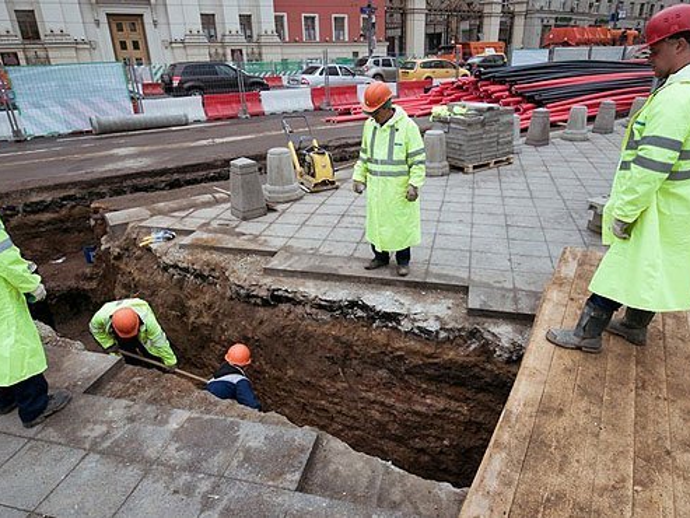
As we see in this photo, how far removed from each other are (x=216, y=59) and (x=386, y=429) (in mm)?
31768

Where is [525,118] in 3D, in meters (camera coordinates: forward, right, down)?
(12.03, 4.70, -3.67)

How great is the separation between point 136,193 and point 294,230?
4.44 m

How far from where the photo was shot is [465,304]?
14.4 ft

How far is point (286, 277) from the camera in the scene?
501cm

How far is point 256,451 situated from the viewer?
9.10 feet

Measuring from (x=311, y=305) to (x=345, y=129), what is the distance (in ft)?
33.6

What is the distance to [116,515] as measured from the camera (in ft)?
7.85

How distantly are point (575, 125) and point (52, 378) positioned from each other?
11401 mm

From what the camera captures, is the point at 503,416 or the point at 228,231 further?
the point at 228,231

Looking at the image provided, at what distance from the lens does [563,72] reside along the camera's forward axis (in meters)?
13.9

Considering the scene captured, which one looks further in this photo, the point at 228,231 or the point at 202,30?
the point at 202,30

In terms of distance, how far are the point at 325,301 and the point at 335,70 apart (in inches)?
772

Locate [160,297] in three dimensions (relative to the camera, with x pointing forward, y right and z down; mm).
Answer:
(5786, -2353, 490)

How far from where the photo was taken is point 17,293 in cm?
285

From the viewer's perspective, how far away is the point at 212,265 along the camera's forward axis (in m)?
5.43

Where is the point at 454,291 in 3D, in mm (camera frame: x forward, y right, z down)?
(4597, 1089, 328)

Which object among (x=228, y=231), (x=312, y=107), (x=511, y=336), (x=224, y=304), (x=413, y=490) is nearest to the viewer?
(x=413, y=490)

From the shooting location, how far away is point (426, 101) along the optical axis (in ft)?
49.2

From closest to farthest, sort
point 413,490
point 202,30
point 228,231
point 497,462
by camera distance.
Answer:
point 497,462 → point 413,490 → point 228,231 → point 202,30

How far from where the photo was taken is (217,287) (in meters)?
5.31

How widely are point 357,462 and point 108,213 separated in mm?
6221

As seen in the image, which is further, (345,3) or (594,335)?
(345,3)
